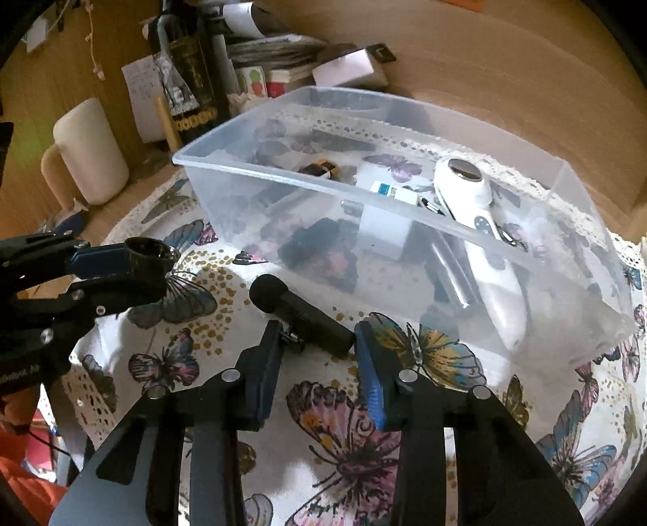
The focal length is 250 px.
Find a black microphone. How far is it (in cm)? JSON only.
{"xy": [299, 310], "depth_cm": 12.1}
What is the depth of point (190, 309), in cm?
14.1
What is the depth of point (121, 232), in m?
0.18
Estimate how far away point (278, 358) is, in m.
0.10
